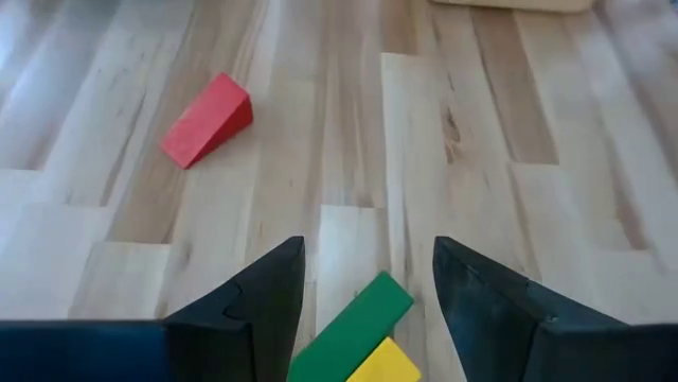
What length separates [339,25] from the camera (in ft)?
0.984

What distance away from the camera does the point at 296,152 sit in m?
0.239

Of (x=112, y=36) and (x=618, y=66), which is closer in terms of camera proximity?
(x=112, y=36)

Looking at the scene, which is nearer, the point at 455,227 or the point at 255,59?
the point at 455,227

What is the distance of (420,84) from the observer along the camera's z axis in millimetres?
278

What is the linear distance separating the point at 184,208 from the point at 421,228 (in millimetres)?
150

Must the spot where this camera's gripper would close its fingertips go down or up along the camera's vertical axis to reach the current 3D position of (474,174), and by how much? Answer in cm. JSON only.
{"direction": "up", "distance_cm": 3.3}

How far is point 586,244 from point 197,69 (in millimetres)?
306

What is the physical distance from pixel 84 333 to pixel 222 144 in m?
0.216

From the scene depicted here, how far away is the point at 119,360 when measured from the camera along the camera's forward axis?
0.035 metres

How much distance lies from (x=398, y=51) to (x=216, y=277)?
22.9 centimetres

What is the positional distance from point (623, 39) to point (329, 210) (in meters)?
0.337

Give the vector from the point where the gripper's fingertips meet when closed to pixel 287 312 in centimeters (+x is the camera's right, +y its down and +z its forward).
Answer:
(-2.3, 0.9, -2.8)

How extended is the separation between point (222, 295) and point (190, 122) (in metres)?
0.192

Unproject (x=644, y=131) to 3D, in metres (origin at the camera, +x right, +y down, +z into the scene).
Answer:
(0.247, -0.051, 0.276)

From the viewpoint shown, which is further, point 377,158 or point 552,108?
point 552,108

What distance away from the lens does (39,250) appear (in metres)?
0.195

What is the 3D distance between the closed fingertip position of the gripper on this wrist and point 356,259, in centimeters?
10.2

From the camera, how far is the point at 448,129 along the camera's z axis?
0.851 feet

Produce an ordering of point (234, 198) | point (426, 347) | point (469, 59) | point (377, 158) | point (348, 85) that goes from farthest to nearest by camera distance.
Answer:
1. point (469, 59)
2. point (348, 85)
3. point (377, 158)
4. point (234, 198)
5. point (426, 347)

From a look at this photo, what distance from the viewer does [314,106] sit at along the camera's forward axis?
0.258 meters

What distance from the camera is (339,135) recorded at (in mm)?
249

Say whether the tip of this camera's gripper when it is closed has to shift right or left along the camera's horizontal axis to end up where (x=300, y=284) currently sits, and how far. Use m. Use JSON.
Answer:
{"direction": "left", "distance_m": 0.021}

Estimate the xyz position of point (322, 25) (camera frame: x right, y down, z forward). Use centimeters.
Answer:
(-1.6, -14.6, 29.8)

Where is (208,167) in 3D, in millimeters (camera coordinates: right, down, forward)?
(-89, -18, 228)

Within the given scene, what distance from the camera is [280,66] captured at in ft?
0.897

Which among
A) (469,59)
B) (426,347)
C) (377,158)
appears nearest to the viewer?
(426,347)
